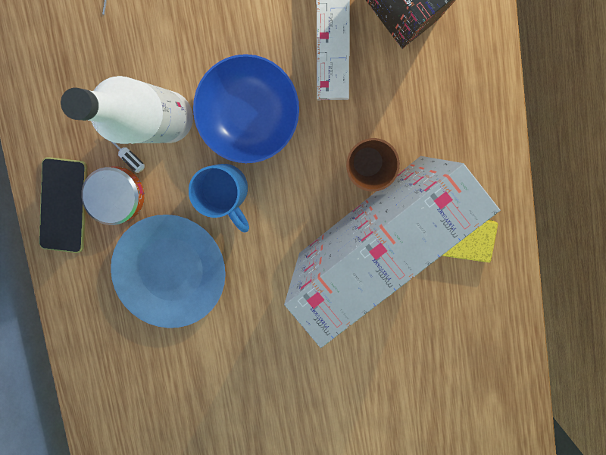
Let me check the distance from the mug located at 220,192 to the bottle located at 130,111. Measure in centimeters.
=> 24.7 cm.
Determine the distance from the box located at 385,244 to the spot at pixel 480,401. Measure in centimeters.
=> 44.1 cm.
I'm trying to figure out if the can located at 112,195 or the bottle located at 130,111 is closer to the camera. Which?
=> The bottle.
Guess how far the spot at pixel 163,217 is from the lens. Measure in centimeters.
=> 83.4 cm.
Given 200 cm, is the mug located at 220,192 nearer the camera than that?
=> Yes.
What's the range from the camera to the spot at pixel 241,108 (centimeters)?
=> 82.0 cm.
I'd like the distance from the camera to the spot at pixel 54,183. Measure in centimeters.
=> 84.7 cm.
